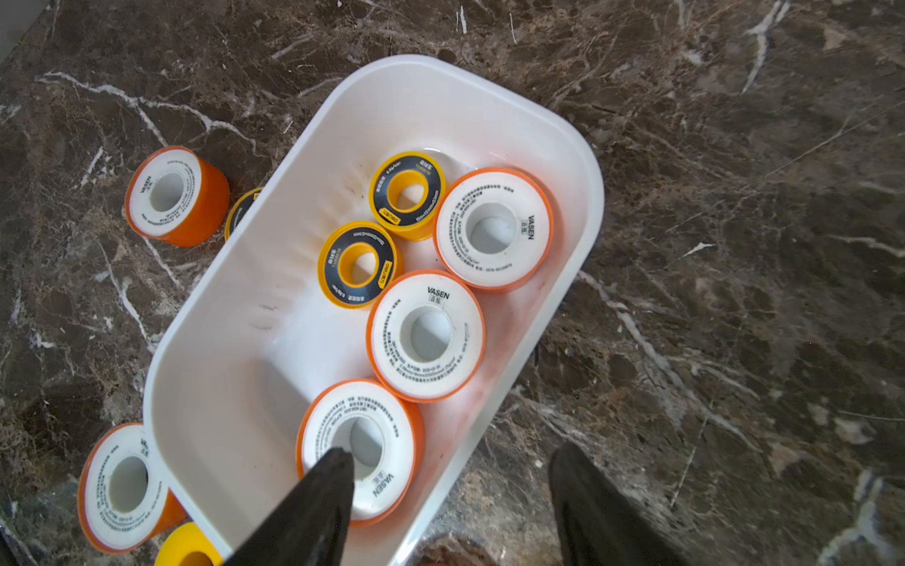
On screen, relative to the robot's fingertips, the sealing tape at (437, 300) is higher.
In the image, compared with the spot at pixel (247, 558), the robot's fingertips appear higher.
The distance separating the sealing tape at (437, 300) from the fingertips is 10.2 cm.
